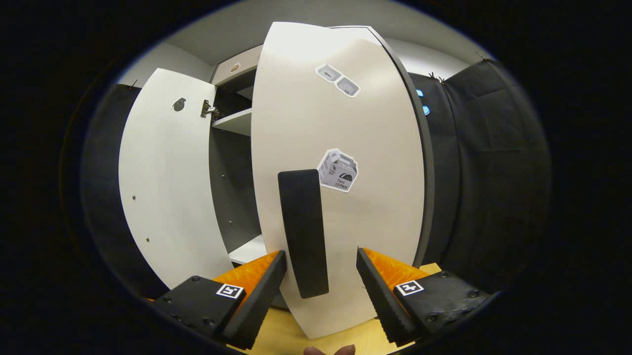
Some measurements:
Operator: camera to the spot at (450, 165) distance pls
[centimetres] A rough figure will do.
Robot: 74 cm
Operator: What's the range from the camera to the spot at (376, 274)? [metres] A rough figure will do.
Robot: 0.09 m
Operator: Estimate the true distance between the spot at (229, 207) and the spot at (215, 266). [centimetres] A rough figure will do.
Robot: 22 cm
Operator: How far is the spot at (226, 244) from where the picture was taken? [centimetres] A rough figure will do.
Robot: 40 cm
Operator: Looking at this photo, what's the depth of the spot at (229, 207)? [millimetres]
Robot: 447 mm
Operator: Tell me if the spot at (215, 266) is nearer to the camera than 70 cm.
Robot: Yes
